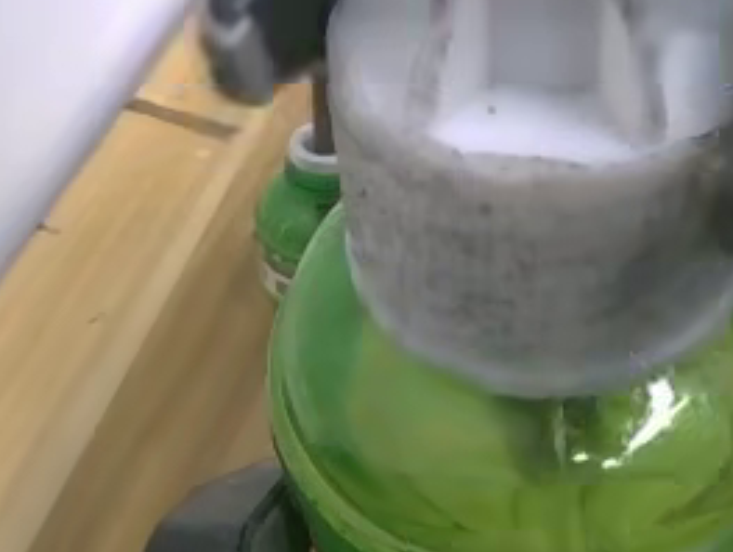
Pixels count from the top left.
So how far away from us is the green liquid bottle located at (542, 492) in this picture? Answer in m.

0.071 m

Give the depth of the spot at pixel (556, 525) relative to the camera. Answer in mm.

72 mm

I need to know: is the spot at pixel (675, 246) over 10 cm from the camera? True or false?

false

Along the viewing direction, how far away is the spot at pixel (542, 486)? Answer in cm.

7.1 cm

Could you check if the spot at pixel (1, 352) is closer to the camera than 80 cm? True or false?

true

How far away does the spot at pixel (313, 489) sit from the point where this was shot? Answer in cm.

8.1 cm

